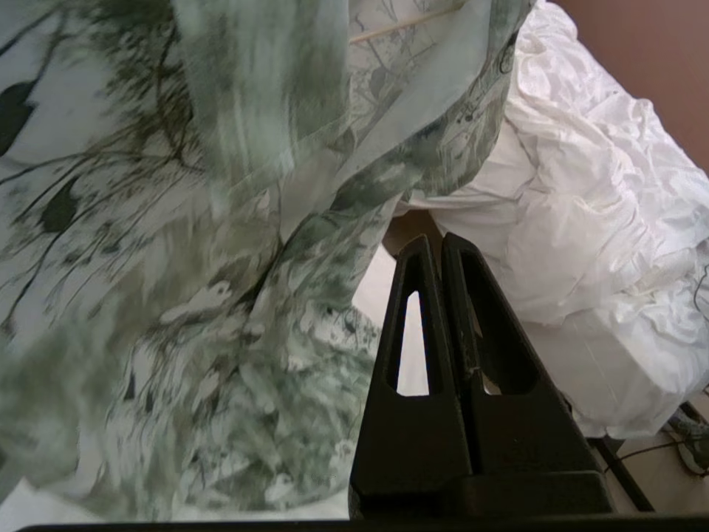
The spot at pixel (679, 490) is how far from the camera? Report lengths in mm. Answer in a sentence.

The distance from the camera to the spot at pixel (679, 490) comes out to 1468mm.

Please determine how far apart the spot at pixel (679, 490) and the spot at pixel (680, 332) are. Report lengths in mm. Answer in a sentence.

The 3D distance between the spot at pixel (679, 490) and the spot at pixel (680, 332) comes to 811mm.

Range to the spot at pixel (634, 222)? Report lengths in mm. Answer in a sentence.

Looking through the camera, the spot at pixel (634, 222) is about 1062mm away.

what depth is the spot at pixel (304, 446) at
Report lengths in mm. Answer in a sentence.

The spot at pixel (304, 446) appears at a camera distance of 555mm.

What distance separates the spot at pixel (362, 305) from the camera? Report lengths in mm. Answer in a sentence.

The spot at pixel (362, 305) lies at roughly 724mm from the camera.

